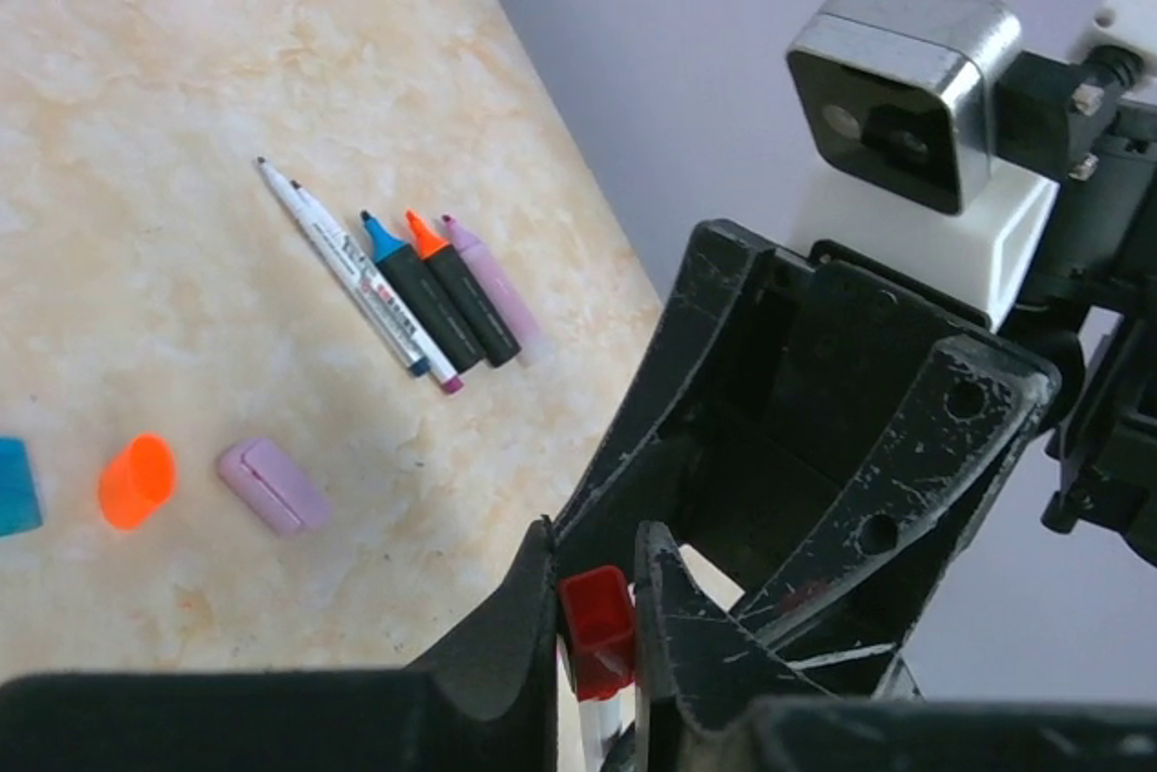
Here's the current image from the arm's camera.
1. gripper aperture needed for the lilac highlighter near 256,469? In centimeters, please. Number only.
2.4
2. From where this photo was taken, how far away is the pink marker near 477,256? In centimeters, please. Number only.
46.6
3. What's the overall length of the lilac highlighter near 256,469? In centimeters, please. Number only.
4.6
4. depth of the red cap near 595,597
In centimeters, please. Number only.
12.8
